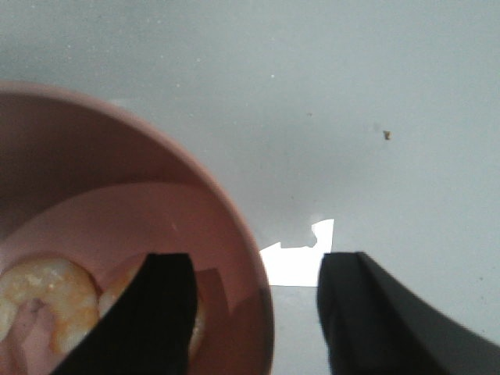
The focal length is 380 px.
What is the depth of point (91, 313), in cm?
15.2
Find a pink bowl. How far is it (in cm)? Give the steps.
Pixel: (99, 191)
Edge pixels: (102, 287), (178, 146)
Span in the image = √((178 − 102)² + (287 − 146)²) = 160 px
Actual span ≈ 6.4 cm
Depth = focal length × actual span ÷ span in the image = 380 × 6.4 ÷ 160 = 15.2 cm
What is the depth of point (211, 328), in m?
0.147
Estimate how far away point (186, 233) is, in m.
0.152
